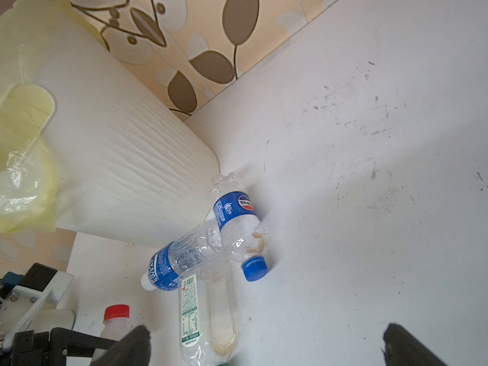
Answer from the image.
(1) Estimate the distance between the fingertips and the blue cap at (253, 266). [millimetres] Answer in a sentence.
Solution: The blue cap at (253, 266) sits 200 millimetres from the gripper's fingertips.
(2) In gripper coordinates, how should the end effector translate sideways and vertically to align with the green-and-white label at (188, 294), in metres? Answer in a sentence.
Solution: To center the green-and-white label at (188, 294) on the tool axis, the gripper moves 0.102 metres left and 0.144 metres down.
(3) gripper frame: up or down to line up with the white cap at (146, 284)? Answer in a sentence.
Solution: In gripper coordinates, pointing straight at the white cap at (146, 284) requires the gripper to move down.
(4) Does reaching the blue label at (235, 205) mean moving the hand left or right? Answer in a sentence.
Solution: To grasp the blue label at (235, 205), the jaws have to slide left.
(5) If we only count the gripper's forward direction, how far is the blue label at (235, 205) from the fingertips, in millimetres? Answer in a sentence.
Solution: The forward distance from the fingertips along the gripper's axis to the blue label at (235, 205) is 231 millimetres.
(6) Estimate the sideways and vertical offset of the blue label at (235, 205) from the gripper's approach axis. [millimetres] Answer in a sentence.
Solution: In the gripper's own frame, pointing the fingers straight at the blue label at (235, 205) calls for a shift of 44 millimetres left and 57 millimetres down.
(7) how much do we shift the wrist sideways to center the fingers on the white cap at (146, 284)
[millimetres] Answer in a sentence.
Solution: The left/right gap between the gripper fingers and the white cap at (146, 284) measures 198 millimetres left.
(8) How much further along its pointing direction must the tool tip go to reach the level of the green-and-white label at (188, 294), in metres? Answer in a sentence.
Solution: The approach-axis offset between the TCP and the green-and-white label at (188, 294) is 0.163 metres.
